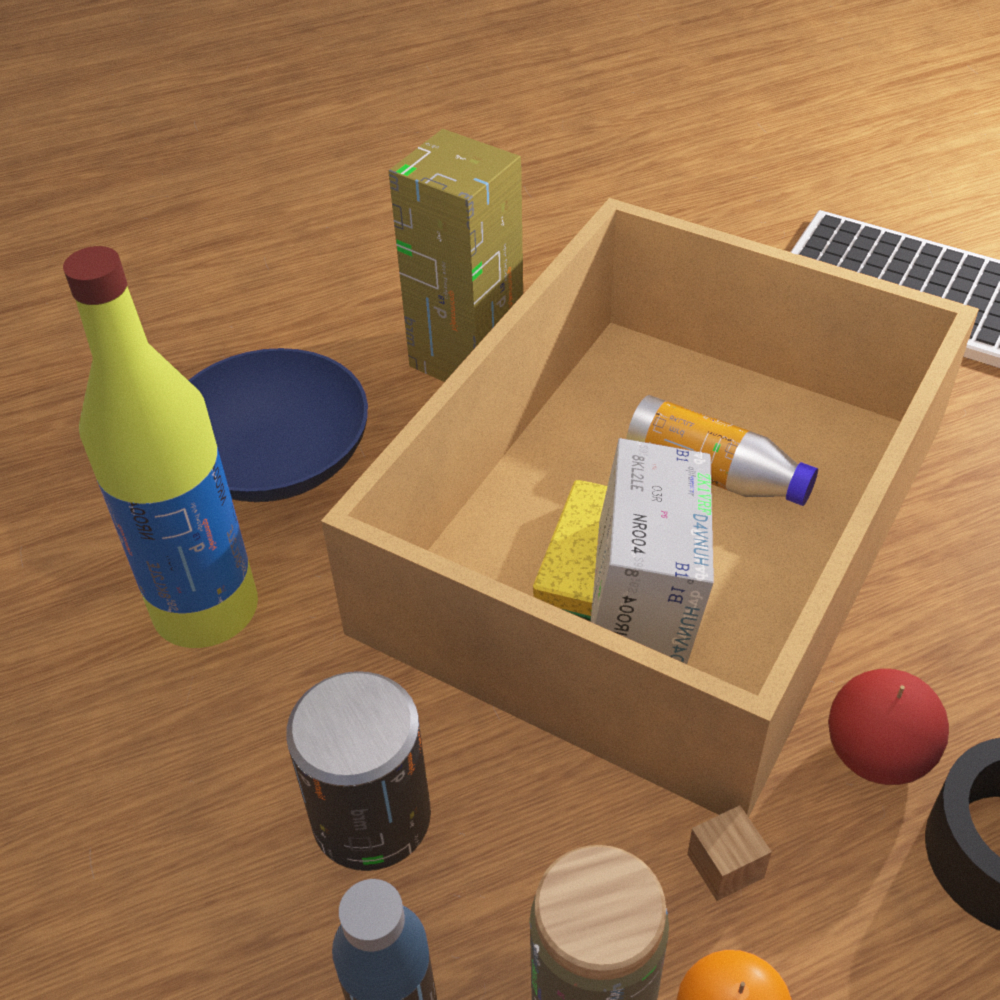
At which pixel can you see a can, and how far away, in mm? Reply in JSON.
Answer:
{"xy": [361, 769], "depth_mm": 673}

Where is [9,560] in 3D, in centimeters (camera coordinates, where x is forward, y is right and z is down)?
(92.5, -36.5, 4.5)

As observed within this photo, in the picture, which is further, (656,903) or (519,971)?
(519,971)

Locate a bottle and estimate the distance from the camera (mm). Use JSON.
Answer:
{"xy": [728, 448], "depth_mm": 916}

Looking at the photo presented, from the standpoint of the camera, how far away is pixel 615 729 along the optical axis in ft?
2.510

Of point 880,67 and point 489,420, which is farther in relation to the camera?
point 880,67

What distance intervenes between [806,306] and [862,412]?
103mm

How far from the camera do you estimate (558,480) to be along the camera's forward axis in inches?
37.80

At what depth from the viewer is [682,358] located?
1.052 meters

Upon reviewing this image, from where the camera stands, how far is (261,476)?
97.0 centimetres

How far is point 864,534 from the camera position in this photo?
76.2 cm

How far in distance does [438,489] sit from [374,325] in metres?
0.260

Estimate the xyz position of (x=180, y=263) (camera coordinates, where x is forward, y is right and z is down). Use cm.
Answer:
(116.6, -30.0, -22.2)

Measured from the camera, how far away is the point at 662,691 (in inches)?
27.94

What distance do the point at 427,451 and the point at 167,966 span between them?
361 millimetres

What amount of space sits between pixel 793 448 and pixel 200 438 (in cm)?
46.9

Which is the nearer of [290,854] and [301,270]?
[290,854]

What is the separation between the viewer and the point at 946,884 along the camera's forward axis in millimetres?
728

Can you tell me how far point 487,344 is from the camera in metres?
0.892
